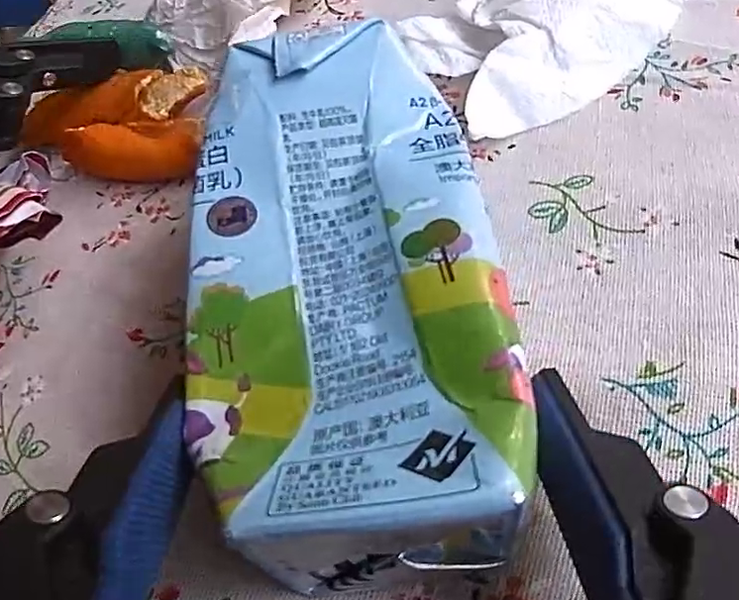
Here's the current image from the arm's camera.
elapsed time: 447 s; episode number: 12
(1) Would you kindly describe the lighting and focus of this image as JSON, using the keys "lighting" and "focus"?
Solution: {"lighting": "bright", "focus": "slightly soft"}
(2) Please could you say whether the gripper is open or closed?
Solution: The gripper is open, with its jaws spread on either side of the carton.
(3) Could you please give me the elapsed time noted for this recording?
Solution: 447 s
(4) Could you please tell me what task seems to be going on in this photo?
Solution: The gripper seems to be picking up or handling an empty-looking milk carton on a table with scraps, perhaps to clear it away.
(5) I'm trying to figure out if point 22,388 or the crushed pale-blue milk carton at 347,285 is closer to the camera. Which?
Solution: The crushed pale-blue milk carton at 347,285.
